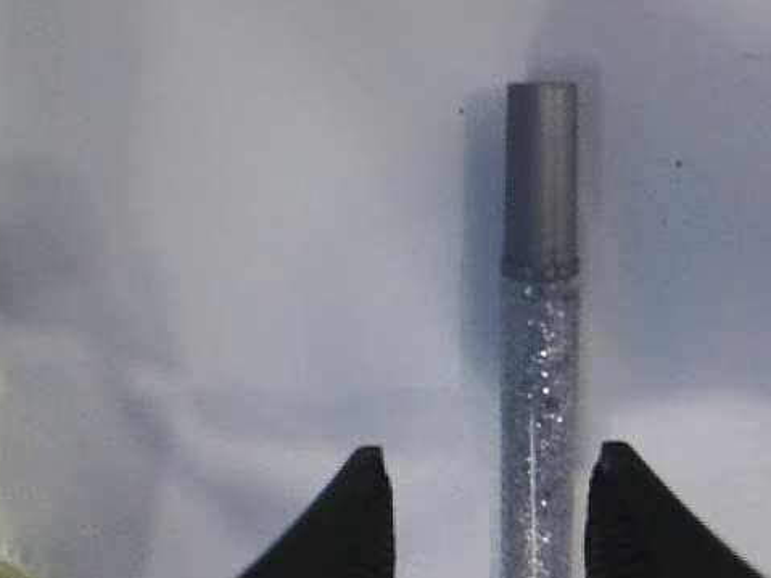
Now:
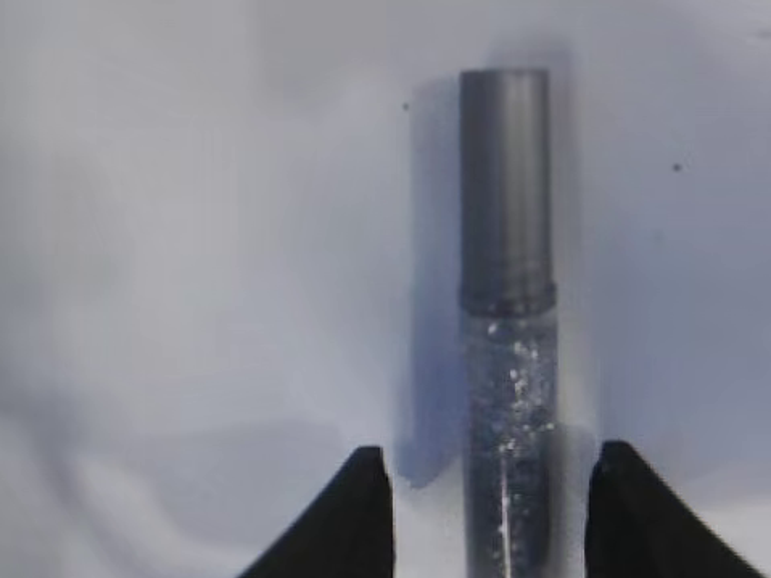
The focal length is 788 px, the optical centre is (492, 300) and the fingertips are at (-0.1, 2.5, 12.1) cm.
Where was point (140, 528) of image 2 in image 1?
[224, 462]
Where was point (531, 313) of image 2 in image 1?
[560, 278]
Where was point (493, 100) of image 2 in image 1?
[533, 105]
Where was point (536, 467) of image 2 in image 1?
[561, 406]
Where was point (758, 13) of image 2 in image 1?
[758, 32]
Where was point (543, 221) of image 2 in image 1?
[571, 204]
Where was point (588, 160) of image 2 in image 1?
[609, 157]
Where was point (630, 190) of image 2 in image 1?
[644, 183]
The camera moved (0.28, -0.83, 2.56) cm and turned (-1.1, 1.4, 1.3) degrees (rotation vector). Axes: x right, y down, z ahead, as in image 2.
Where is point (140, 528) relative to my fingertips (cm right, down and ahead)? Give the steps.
Same point in image 1: (224, 462)
Lens distortion: small
With the camera's turn undone = (224, 462) rotated by (1.1, -1.4, -1.3) degrees = (207, 454)
Parallax in y = 454 - 528 = -74 px
Pixels from centre = 454 - 300 = 154 px
Depth = (focal length · move down - pixels from centre · move ahead) / parallax = (788 · (-0.83) - 154 · 2.56) / (-74) = (-654.04 - 394.24) / (-74) = -1048.28 / (-74) = 14.2 cm
Right of the camera = (x - centre x) · depth / focal length = (140 - 492) · 14.2 / 788 = -6.3 cm
Down from the camera = (y - centre y) · depth / focal length = (528 - 300) · 14.2 / 788 = 4.1 cm
Offset = (right, down, depth) - fingertips = (-6.3, 4.1, 14.2) - (-0.1, 2.5, 12.1) = (-6.2, 1.6, 2.1) cm
Between the fingers? no
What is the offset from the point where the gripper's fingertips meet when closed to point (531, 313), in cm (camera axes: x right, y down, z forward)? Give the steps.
Same point in image 1: (560, 278)
Lens distortion: small
With the camera's turn undone = (560, 278) rotated by (1.1, -1.4, -1.3) degrees = (540, 262)
Parallax in y = 262 - 313 = -51 px
Pixels from centre = 262 - 300 = -38 px
Depth = (focal length · move down - pixels from centre · move ahead) / parallax = (788 · (-0.83) - (-38) · 2.56) / (-51) = (-654.04 - (-97.28)) / (-51) = -556.76 / (-51) = 10.9 cm
Right of the camera = (x - centre x) · depth / focal length = (531 - 492) · 10.9 / 788 = 0.5 cm
Down from the camera = (y - centre y) · depth / focal length = (313 - 300) · 10.9 / 788 = 0.2 cm
Offset = (right, down, depth) - fingertips = (0.5, 0.2, 10.9) - (-0.1, 2.5, 12.1) = (0.6, -2.3, -1.2) cm
Between the fingers? no
